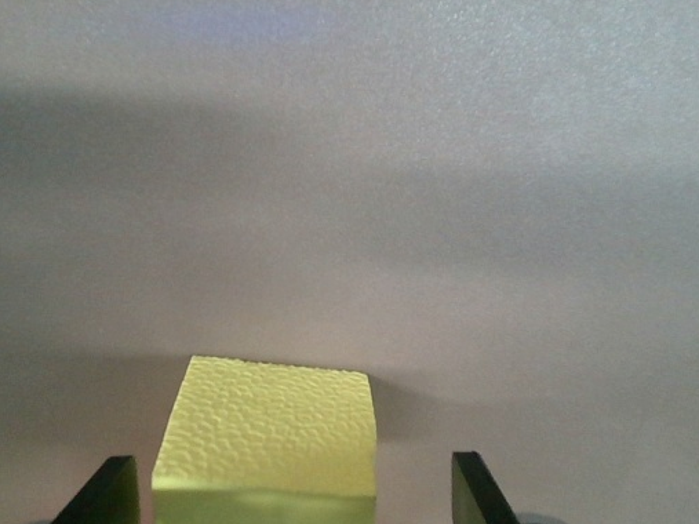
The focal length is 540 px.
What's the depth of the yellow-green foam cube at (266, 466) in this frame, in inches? Maybe 5.2 inches.
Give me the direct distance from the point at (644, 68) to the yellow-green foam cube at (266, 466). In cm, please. It comes to 15.5 centimetres.
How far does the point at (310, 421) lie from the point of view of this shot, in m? Approximately 0.153 metres.
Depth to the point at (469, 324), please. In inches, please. It's roughly 7.1 inches from the lens.
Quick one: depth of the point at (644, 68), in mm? Somewhere near 160 millimetres.
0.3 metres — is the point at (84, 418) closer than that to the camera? Yes.
